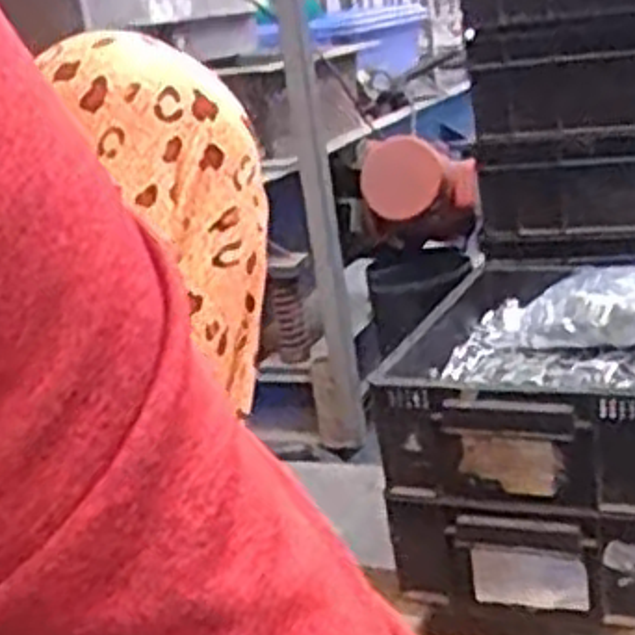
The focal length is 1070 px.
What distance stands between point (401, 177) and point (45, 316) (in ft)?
4.953

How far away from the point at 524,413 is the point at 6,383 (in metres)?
0.712

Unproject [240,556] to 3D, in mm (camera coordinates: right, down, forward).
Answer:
(-14, 43, 190)

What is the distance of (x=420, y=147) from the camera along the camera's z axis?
162.3 centimetres

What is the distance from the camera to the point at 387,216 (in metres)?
1.679

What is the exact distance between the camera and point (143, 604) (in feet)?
0.585

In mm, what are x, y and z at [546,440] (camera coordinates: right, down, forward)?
(183, 99, 841)

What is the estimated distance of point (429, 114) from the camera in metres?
2.140

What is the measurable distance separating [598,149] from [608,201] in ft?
0.202

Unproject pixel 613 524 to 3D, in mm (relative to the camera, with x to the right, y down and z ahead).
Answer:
(240, 168, 844)

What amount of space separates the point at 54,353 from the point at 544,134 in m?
1.036

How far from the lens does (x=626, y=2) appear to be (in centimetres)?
104.4

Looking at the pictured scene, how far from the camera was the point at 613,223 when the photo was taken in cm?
112.9

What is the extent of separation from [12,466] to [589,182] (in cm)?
104.2

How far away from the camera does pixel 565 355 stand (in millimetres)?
974

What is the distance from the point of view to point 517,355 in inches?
39.59

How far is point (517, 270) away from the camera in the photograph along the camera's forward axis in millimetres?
1170
